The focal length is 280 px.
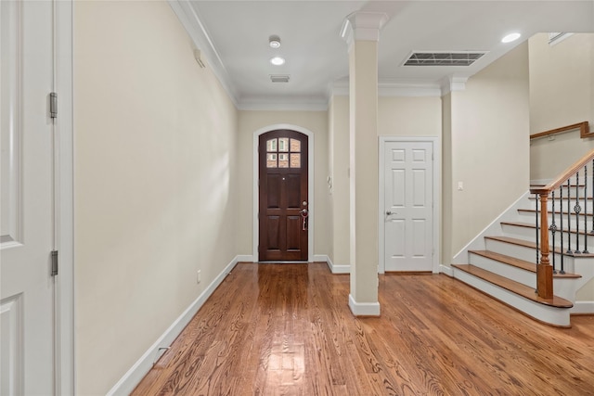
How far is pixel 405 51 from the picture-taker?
10.9 feet

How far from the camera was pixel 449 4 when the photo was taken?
250 cm

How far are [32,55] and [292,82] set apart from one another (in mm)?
3458

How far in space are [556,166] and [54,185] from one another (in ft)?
19.6

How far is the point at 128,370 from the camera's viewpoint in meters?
1.64

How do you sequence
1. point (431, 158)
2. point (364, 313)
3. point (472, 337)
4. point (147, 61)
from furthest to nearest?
point (431, 158)
point (364, 313)
point (472, 337)
point (147, 61)

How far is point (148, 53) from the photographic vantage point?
184 cm

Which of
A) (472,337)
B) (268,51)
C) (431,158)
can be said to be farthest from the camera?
(431,158)

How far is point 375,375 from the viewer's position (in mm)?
1815

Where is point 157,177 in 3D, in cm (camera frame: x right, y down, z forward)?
(-99, -14, 200)

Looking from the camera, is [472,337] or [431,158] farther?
[431,158]

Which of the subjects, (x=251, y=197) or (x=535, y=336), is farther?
(x=251, y=197)

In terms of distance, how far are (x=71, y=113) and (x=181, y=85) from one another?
134cm

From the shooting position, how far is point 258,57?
3428mm

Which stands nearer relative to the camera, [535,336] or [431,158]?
[535,336]

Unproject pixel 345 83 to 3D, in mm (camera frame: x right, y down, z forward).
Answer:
(725, -1712, 4188)

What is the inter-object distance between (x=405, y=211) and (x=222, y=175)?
2750 millimetres

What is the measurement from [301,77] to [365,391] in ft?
12.2

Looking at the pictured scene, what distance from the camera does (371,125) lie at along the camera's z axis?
2.75 m

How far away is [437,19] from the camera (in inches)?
107

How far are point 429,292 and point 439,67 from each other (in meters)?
2.93

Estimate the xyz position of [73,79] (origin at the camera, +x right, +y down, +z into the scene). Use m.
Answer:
(-0.97, -0.52, 1.22)

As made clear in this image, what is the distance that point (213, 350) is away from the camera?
212 cm
